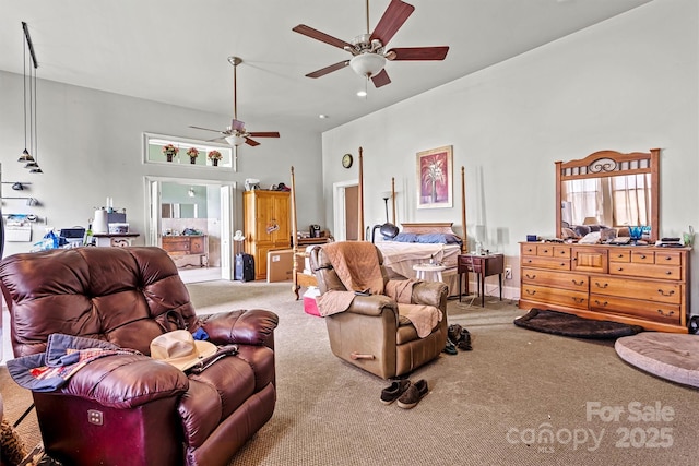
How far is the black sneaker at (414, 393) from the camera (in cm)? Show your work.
Edge pixels: (427, 380), (400, 407)
Actual size across the line of sight ≈ 24.7 cm
Size in the image = sqrt((427 - 400)^2 + (407 - 380)^2) = 38 px
Focal length ≈ 350 px
Distance = focal length * actual size / size in the image = 350 * 24.7 / 38 = 227.5 cm
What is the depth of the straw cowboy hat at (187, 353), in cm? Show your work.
Edge pixels: (156, 337), (208, 358)
Actual size across the line of sight ≈ 28.3 cm
Size in the image = sqrt((208 - 156)^2 + (358 - 337)^2) = 56 px
Distance = focal length * actual size / size in the image = 350 * 28.3 / 56 = 176.9 cm
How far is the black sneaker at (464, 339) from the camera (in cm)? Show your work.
Edge pixels: (462, 327), (465, 351)
Actual size across the line of sight ≈ 21.7 cm
Size in the image = sqrt((465 - 462)^2 + (351 - 327)^2) = 24 px
Distance = focal length * actual size / size in the image = 350 * 21.7 / 24 = 316.5 cm
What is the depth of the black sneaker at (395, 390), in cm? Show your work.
Edge pixels: (383, 402), (406, 379)
Actual size across the line of sight ≈ 22.1 cm
Size in the image = sqrt((406 - 383)^2 + (402 - 379)^2) = 33 px
Distance = focal length * actual size / size in the image = 350 * 22.1 / 33 = 234.4 cm
